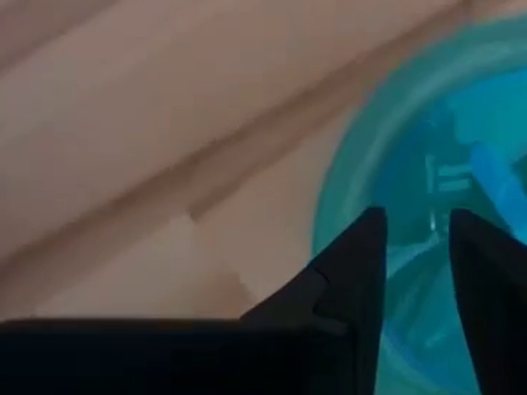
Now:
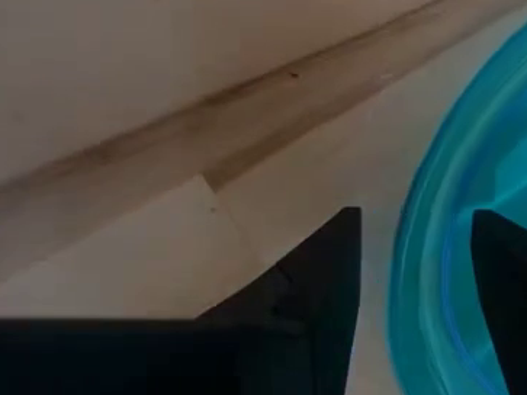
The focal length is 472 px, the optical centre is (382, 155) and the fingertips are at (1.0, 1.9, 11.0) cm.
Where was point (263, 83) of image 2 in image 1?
[220, 147]
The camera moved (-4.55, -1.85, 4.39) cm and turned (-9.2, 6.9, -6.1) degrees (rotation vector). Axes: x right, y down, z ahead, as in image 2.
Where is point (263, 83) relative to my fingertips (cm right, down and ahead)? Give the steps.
Same point in image 1: (220, 147)
Lens distortion: small
With the camera's turn undone = (220, 147) rotated by (9.2, -6.9, 6.1) degrees = (156, 46)
Disparity in x = 156 - 263 = -107 px
Pixels from centre = 156 - 382 = -226 px
Depth = (focal length · move right - pixels from centre · move ahead) / disparity = (472 · (-4.55) - (-226) · 4.39) / (-107) = (-2147.6 - (-992.14)) / (-107) = -1155.46 / (-107) = 10.8 cm
Right of the camera = (x - centre x) · depth / focal length = (263 - 382) · 10.8 / 472 = -2.7 cm
Down from the camera = (y - centre y) · depth / focal length = (83 - 155) · 10.8 / 472 = -1.6 cm
Offset = (right, down, depth) - fingertips = (-2.7, -1.6, 10.8) - (1.0, 1.9, 11.0) = (-3.7, -3.5, -0.2) cm
If I closed now, would that point be between the fingertips? no
